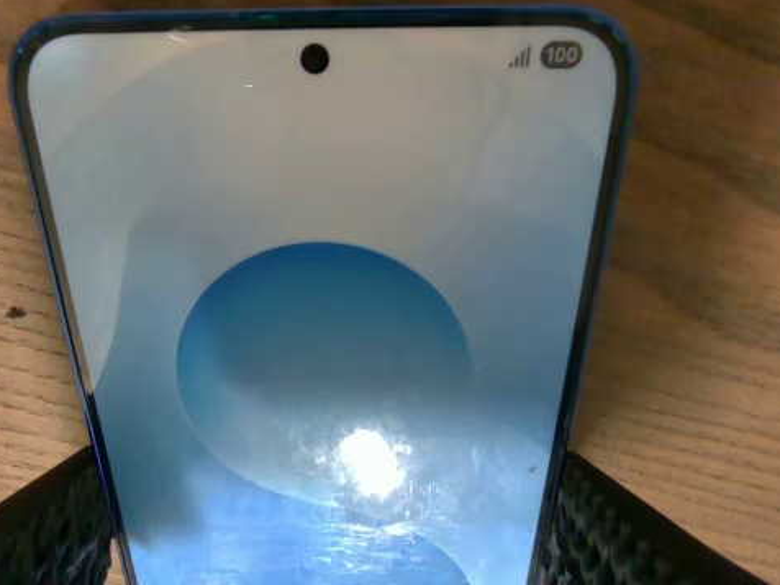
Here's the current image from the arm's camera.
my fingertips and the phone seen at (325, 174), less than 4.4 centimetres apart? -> No.
